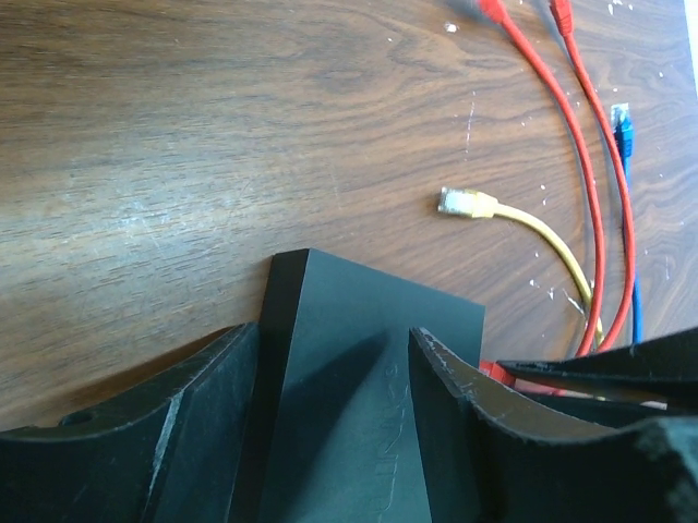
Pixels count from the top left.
The scene depth at the point at [400, 375] is 6.4 in.
Of the point at [432, 67] and the point at [19, 96], the one in front from the camera's view is the point at [19, 96].
Along the camera's viewing axis, the point at [205, 333] is 5.6 in out.
Seen from the camera, the point at [384, 429] lies at a depth of 6.1 in.
The distance between the camera and the point at [587, 274] comes out to 12.6 in.
From where the picture was taken, the point at [51, 238] is about 4.6 in away.
